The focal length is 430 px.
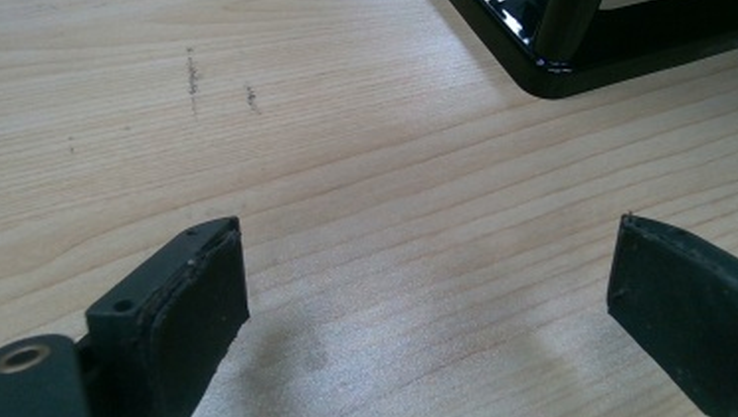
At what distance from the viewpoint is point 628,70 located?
0.537 ft

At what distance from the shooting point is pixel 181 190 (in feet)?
0.470

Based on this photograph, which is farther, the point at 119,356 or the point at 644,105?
the point at 644,105

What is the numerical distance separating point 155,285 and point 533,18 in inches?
6.54

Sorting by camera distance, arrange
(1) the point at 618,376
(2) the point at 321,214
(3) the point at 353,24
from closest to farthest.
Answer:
(1) the point at 618,376 < (2) the point at 321,214 < (3) the point at 353,24

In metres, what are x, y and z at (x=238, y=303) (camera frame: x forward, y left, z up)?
(0.092, 0.028, -0.020)

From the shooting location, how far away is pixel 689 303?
7.1 centimetres

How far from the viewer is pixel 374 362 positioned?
0.111m

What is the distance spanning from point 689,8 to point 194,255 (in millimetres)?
211

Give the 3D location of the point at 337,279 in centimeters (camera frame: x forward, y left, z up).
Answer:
(12.5, 0.9, -2.1)

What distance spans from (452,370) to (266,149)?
9.5 centimetres

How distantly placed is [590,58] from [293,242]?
127 millimetres

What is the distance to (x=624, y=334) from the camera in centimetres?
11.3

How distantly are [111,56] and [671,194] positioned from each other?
8.66 inches

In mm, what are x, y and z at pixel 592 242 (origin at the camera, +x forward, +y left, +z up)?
(129, -68, -10)

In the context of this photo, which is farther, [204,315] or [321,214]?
[321,214]

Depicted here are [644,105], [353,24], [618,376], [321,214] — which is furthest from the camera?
[353,24]

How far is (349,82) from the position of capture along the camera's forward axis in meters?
0.171

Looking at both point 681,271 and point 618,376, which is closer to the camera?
point 681,271

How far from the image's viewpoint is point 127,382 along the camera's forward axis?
0.204 ft

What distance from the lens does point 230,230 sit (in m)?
0.088

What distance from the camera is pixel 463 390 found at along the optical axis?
107mm

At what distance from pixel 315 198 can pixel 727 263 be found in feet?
0.346
